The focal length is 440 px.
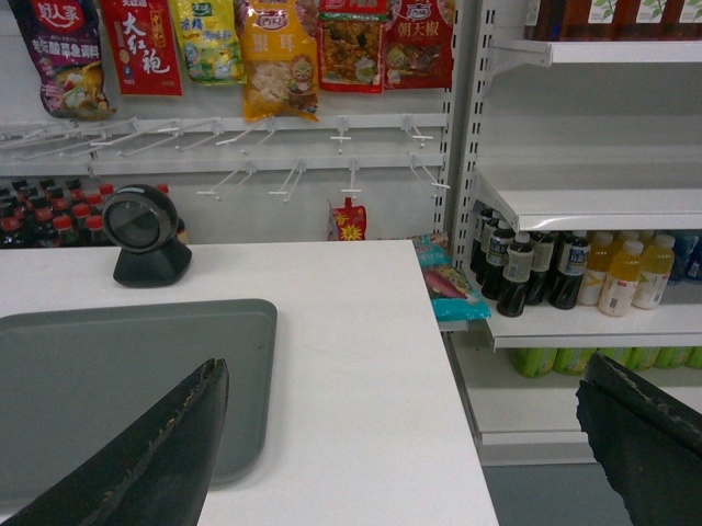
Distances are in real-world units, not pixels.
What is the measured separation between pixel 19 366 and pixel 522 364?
1110 millimetres

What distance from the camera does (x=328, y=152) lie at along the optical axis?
1.091 metres

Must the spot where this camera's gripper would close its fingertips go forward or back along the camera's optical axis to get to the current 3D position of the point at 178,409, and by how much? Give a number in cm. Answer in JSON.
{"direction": "back", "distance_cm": 2.2}

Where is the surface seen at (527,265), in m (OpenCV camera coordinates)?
(0.375, -0.009, 0.978)

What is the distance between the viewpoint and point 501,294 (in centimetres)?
102.7

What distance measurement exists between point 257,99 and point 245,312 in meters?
0.630

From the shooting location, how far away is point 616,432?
8.6 cm

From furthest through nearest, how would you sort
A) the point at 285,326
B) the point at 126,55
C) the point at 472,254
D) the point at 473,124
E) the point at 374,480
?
1. the point at 472,254
2. the point at 473,124
3. the point at 126,55
4. the point at 285,326
5. the point at 374,480

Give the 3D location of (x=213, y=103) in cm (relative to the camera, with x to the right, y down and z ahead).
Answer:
(-34.0, -38.8, 102.0)

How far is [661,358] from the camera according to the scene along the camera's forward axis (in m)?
1.195

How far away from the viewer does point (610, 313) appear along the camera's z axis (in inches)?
40.59

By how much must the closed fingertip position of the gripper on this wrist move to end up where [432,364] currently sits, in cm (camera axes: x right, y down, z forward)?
(7.0, 7.9, 36.8)

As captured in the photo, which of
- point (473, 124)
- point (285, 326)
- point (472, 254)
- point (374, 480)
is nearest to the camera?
point (374, 480)

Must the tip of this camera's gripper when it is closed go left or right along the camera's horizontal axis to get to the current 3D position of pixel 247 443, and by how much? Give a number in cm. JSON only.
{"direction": "left", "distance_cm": 10.5}

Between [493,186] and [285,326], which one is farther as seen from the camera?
[493,186]

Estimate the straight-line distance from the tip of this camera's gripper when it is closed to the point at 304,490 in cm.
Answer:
28.9

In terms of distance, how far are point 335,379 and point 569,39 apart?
0.744 m

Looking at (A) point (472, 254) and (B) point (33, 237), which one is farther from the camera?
(A) point (472, 254)

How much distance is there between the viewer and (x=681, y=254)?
1111mm

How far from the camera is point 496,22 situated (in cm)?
97.7

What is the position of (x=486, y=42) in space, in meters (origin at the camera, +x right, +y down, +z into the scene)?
(0.290, -0.518, 0.994)

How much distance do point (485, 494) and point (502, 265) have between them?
2.485 ft

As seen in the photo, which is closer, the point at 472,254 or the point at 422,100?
the point at 422,100

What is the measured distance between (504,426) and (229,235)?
0.864m

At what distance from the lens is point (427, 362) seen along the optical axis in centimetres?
47.1

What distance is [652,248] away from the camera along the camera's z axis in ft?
3.265

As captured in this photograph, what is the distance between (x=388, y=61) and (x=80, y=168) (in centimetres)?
78.6
